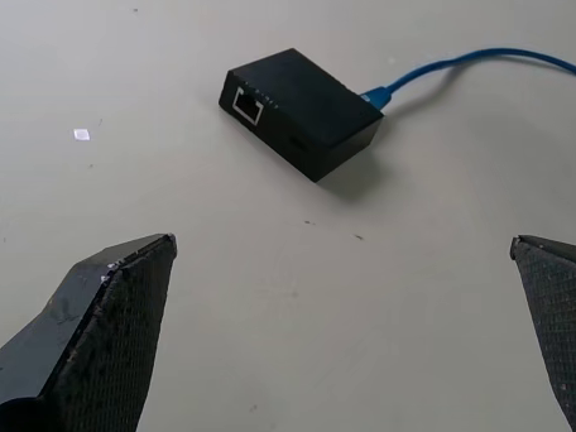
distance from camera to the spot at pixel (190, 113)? 8.6 in.
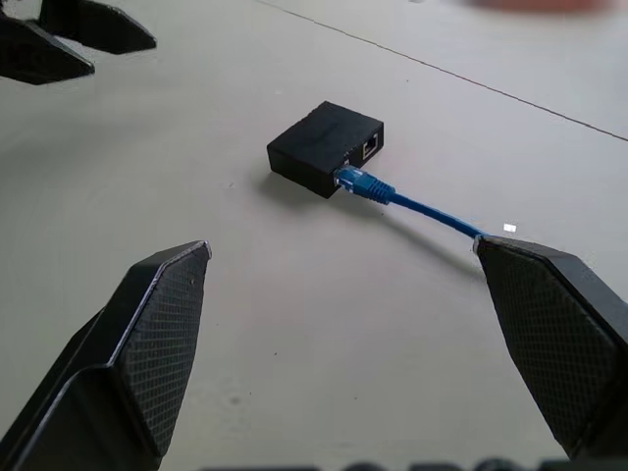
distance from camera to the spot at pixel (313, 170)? 8.5 in.
